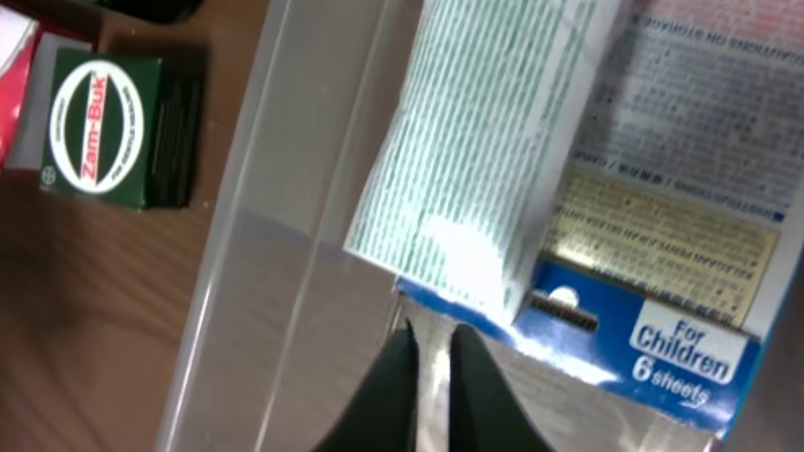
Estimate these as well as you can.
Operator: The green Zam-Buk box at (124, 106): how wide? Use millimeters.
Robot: 65
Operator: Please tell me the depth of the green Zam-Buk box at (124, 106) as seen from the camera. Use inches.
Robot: 8.4
